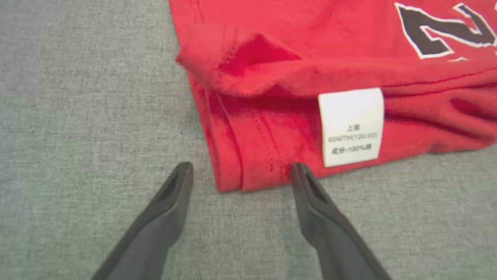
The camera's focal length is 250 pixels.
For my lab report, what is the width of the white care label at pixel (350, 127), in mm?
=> About 27 mm.
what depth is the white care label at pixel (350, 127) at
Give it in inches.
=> 4.0 in or so.
